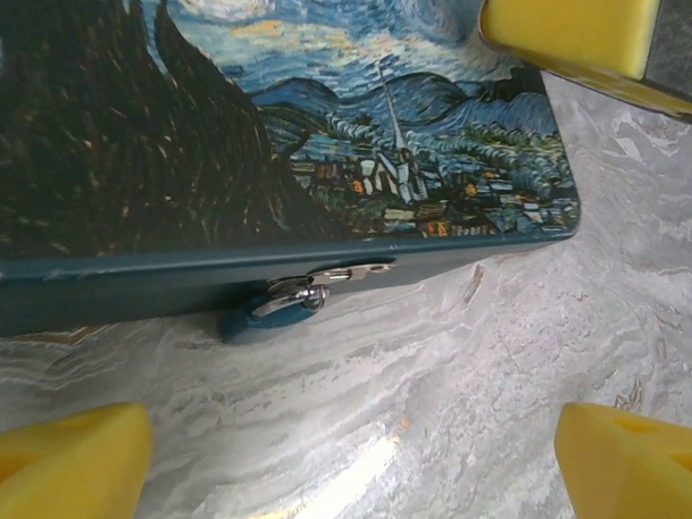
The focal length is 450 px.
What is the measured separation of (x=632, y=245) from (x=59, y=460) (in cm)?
35.7

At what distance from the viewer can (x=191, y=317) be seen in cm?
14.1

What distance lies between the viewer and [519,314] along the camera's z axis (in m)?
0.232

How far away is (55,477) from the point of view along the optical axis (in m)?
0.065

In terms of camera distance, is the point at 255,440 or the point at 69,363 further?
the point at 255,440

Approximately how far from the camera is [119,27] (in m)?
0.075

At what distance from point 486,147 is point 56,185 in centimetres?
10.1

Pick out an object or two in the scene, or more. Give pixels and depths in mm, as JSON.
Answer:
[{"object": "tiny teal-blue padlock", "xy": [259, 318], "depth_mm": 123}, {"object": "starry-night painted box", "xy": [205, 135], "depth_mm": 79}]

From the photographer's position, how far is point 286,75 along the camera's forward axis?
0.300ft

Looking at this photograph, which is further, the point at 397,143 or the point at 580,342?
the point at 580,342

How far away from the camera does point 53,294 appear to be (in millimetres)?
69

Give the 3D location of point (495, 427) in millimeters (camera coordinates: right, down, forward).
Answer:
(67, 75, 198)

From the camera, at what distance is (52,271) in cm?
6.1

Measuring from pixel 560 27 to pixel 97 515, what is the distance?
13.0cm

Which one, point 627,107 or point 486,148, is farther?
point 627,107

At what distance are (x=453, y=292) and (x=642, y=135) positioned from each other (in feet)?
0.966

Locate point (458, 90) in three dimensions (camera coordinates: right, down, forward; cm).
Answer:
(3.0, -4.6, 12.1)

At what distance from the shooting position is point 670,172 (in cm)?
39.6
